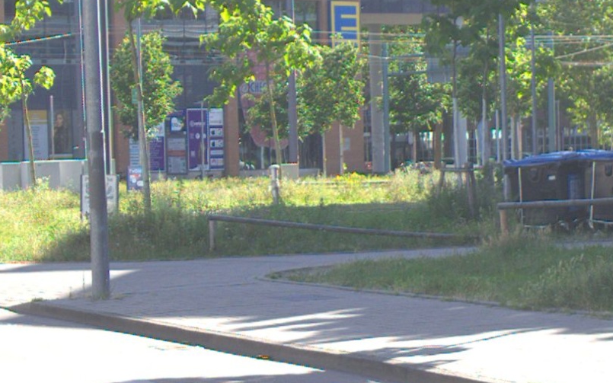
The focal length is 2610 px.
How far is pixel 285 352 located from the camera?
20.9 meters

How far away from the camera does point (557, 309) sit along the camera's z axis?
22.9 m

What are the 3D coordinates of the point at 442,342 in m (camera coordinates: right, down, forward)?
(1.05, 1.16, 20.22)

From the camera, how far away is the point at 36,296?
1188 inches

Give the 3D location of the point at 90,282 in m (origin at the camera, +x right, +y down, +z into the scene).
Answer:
(-2.63, 1.10, 31.67)

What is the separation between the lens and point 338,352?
20.3 meters

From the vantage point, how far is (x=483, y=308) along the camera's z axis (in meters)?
23.6

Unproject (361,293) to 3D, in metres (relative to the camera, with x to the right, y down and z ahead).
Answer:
(0.56, 1.03, 26.38)

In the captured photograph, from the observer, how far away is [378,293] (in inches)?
1029

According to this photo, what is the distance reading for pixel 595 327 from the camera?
20577 millimetres

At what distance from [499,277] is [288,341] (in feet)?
16.5

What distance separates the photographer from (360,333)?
21.6 m

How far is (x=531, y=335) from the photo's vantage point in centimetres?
2027

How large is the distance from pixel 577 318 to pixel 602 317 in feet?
0.82
